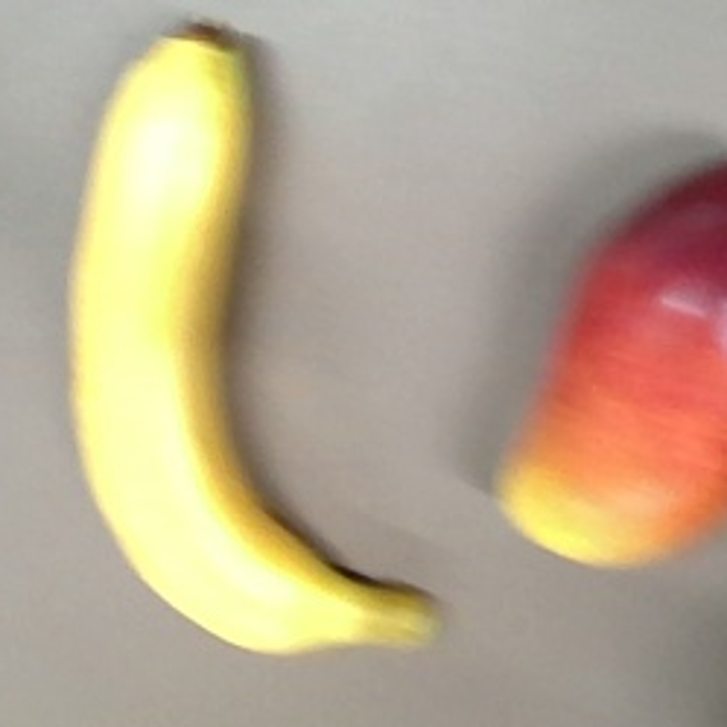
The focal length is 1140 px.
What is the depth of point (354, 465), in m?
0.358
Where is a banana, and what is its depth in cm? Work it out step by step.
Pixel: (179, 503)
Edge pixels: (110, 104), (296, 651)
Apparent size = sqrt((296 - 110)**2 + (651 - 104)**2) = 578 px
Physical size ~ 16.9 cm
Depth = focal length * physical size / apparent size = 1140 * 16.9 / 578 = 33.3 cm
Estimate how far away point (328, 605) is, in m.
0.345
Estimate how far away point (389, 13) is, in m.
0.324
